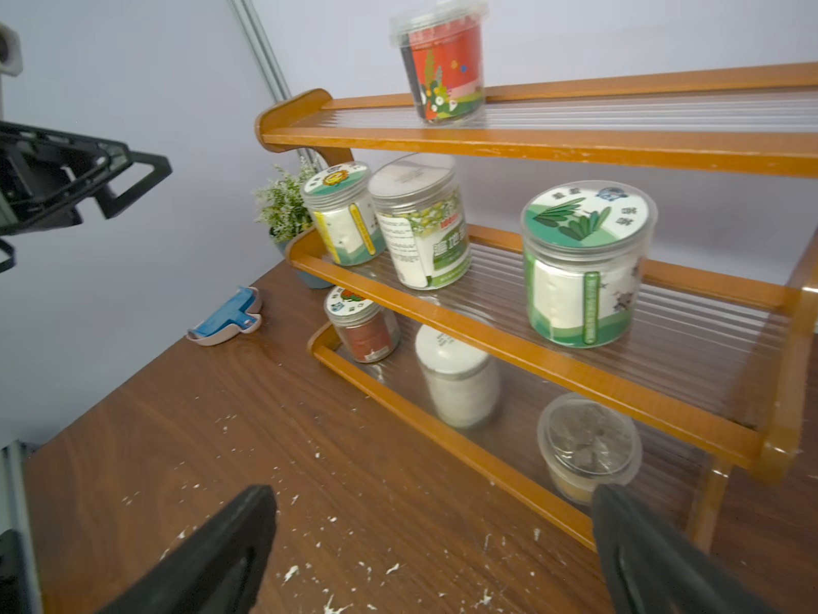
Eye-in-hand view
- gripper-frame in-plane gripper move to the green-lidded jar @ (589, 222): 10.9cm to the right; 3.5cm up
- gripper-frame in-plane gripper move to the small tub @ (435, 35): 0.8cm to the right; 13.6cm up
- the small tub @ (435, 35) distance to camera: 21.8cm
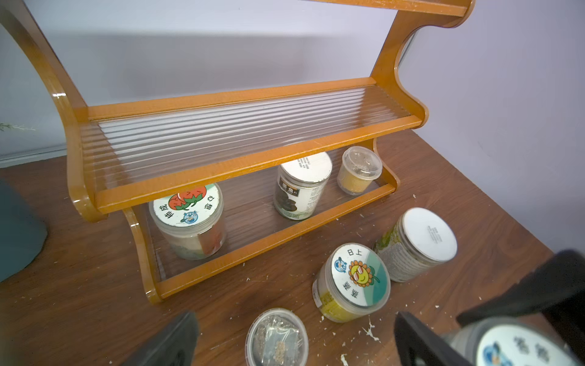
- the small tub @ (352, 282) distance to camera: 25.6cm
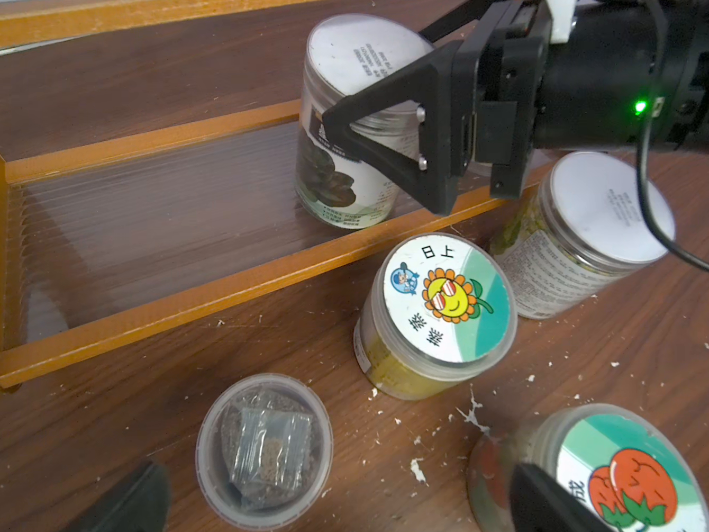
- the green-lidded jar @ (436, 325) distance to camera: 20.0cm
